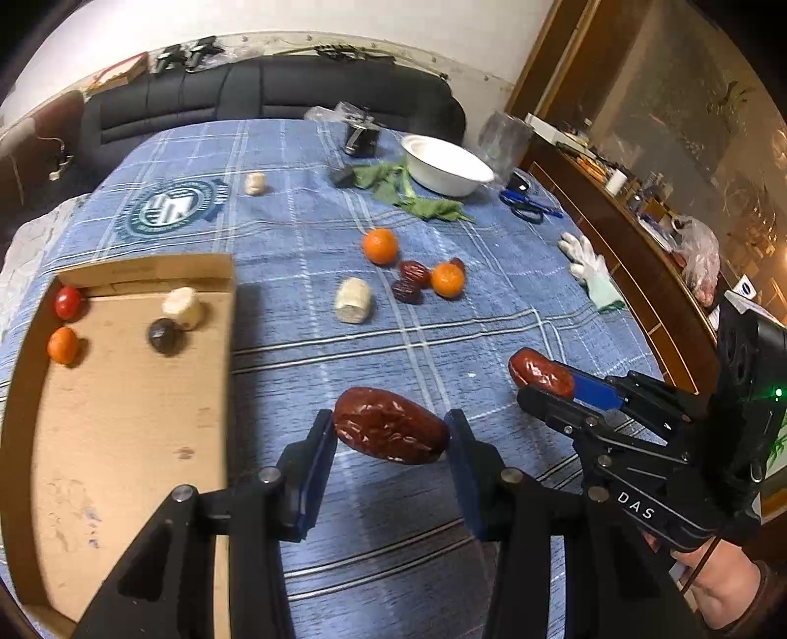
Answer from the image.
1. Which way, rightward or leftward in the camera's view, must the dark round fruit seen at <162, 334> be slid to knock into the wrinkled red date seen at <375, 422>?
rightward
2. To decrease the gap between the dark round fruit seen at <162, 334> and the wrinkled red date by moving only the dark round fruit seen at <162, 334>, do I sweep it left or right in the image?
right
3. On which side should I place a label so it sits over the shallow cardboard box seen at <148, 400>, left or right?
left
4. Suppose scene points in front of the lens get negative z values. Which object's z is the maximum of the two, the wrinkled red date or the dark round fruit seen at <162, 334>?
the wrinkled red date
